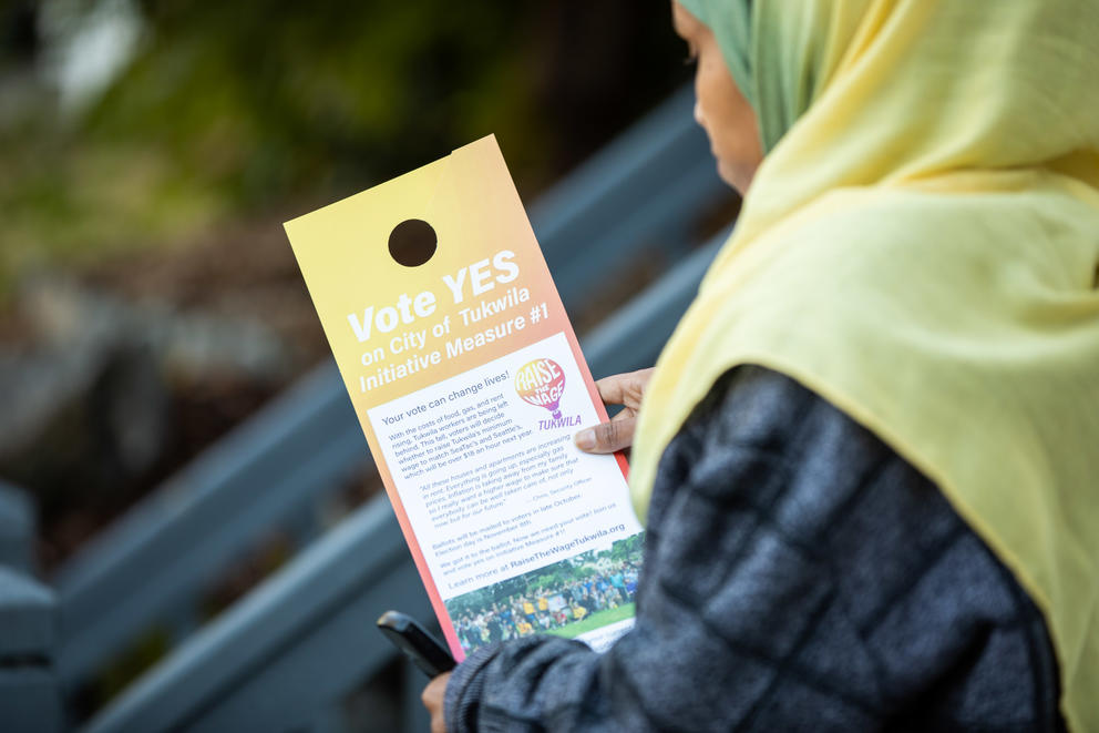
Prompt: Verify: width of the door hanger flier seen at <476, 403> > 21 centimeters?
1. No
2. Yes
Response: 1. No

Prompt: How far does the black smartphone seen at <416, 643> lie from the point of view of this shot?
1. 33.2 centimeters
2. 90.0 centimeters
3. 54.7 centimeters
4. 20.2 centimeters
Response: 2. 90.0 centimeters

